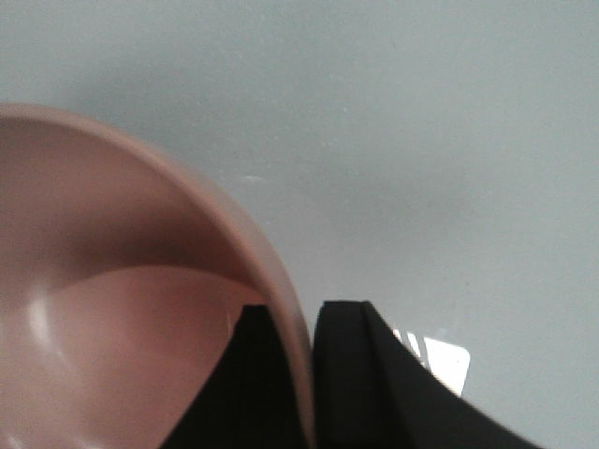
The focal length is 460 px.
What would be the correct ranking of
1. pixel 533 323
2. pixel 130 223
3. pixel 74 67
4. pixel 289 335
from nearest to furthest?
pixel 289 335 → pixel 130 223 → pixel 533 323 → pixel 74 67

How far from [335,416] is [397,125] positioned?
149 mm

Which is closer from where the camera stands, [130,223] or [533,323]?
[130,223]

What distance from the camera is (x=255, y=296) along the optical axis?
0.530ft

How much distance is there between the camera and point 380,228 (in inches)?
7.97

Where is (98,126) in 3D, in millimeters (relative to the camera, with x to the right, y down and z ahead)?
(-92, -41, 217)

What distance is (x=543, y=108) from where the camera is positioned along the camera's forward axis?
0.196 meters

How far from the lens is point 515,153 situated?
19.7 centimetres

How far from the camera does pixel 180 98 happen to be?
213 mm

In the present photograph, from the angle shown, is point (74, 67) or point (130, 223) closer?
point (130, 223)

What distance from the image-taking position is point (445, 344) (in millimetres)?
200

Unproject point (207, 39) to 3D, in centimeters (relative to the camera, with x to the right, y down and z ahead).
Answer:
(-4.1, -8.0, 21.2)

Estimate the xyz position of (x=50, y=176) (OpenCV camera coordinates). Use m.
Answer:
(-0.072, -0.011, 0.136)

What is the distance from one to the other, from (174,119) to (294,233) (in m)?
0.077

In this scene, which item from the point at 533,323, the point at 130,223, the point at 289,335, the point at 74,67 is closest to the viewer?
the point at 289,335

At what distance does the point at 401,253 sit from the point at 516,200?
0.173 feet

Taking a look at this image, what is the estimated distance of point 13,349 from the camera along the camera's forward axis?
0.497ft

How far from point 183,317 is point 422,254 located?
0.340 ft

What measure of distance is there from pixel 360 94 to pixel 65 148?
124 mm

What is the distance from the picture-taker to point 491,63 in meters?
0.199

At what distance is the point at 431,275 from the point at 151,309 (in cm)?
11.6

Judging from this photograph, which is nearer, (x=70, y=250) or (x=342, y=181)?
(x=70, y=250)

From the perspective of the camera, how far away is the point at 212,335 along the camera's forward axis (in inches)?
6.24
